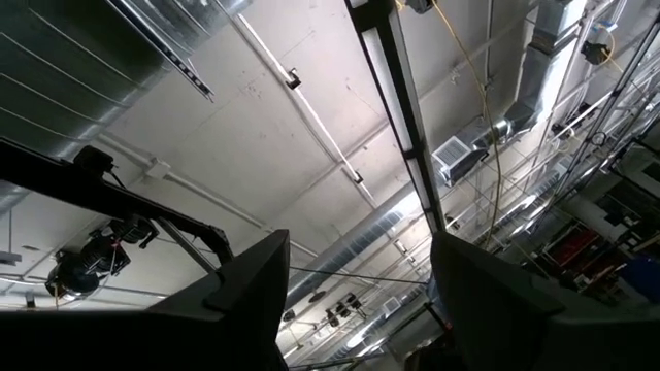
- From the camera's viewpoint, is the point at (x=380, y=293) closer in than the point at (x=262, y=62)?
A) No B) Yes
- A)
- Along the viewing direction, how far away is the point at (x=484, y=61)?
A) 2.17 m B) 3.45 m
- B)
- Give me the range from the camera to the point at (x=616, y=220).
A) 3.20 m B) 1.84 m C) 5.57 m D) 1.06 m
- C)
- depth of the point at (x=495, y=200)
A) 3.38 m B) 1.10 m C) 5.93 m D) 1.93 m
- C)
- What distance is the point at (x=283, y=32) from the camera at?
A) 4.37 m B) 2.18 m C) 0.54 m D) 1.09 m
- B)
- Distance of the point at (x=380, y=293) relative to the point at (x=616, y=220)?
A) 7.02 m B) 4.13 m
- B)
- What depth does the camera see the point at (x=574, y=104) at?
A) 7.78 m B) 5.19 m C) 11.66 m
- B)
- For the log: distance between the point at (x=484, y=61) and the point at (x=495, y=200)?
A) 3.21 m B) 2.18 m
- A)
